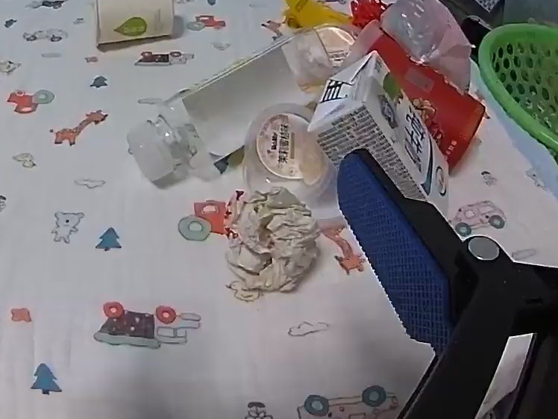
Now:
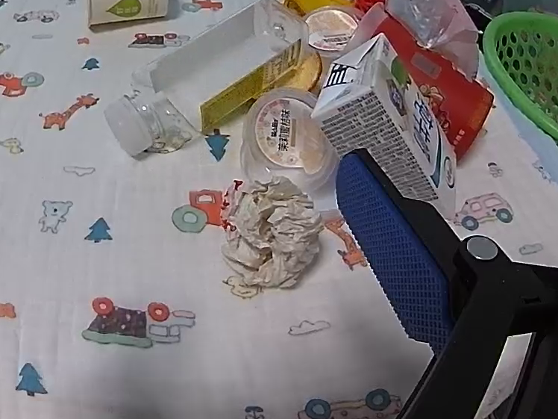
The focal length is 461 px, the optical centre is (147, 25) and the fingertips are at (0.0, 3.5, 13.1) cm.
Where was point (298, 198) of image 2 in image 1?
[296, 207]
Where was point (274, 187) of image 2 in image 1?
[273, 196]
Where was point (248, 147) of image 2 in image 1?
[250, 160]
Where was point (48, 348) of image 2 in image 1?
[61, 349]
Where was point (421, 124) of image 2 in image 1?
[412, 136]
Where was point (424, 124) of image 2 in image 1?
[416, 136]
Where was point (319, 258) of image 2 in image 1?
[316, 263]
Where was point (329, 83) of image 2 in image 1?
[325, 98]
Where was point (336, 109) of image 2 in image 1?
[330, 123]
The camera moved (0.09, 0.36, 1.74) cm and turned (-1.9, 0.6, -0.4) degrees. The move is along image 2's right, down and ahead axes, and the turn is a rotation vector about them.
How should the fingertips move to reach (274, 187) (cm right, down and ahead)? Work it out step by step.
Same point in image 1: (273, 196)
Lens distortion: too large to triangulate
Depth by eye ≈ 21.5 cm
Right of the camera ≈ 6.4 cm
Down from the camera ≈ 8.1 cm
Offset = (right, down, depth) - fingertips = (6.4, 8.1, 21.5) - (0.0, 3.5, 13.1) = (6.4, 4.6, 8.4) cm
Between the fingers? no
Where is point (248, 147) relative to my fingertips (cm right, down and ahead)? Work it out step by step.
Same point in image 1: (250, 160)
Lens distortion: small
Corrected for the turn = (250, 160) rotated by (1.9, -0.6, 0.4) degrees = (243, 144)
Disparity in x = 243 - 248 = -5 px, too small to triangulate
Depth by eye ≈ 29.7 cm
Right of the camera ≈ 6.8 cm
Down from the camera ≈ 8.2 cm
Offset = (right, down, depth) - fingertips = (6.8, 8.2, 29.7) - (0.0, 3.5, 13.1) = (6.8, 4.7, 16.6) cm
Between the fingers? no
